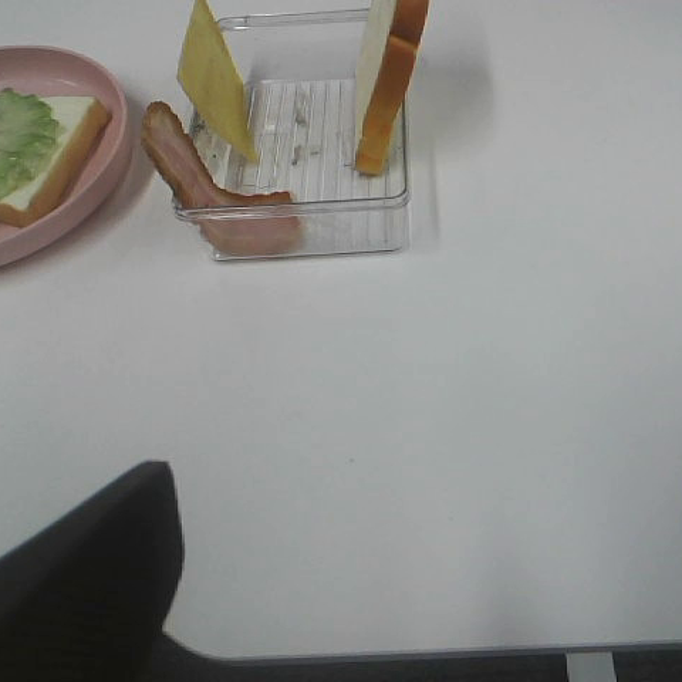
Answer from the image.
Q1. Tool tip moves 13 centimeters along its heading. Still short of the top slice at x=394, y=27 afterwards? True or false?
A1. True.

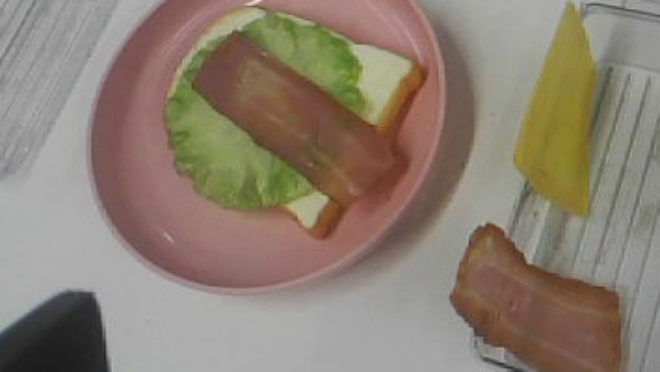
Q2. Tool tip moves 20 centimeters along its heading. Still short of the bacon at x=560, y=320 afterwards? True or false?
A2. True.

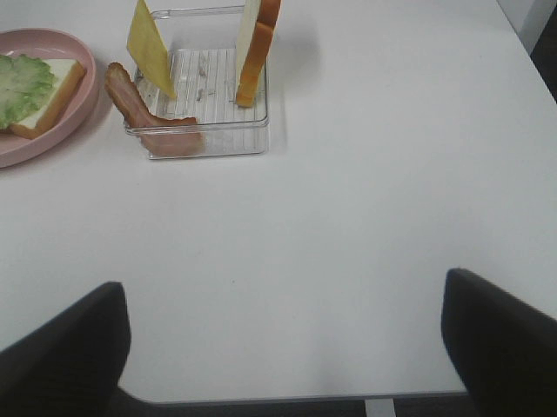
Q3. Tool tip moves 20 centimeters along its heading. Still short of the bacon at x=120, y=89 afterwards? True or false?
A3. True.

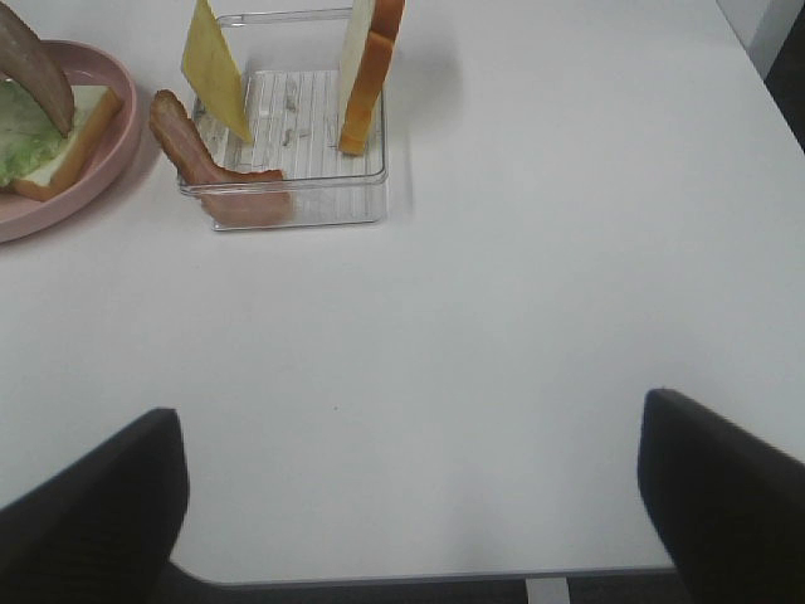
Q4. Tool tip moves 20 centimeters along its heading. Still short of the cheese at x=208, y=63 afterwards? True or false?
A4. True.

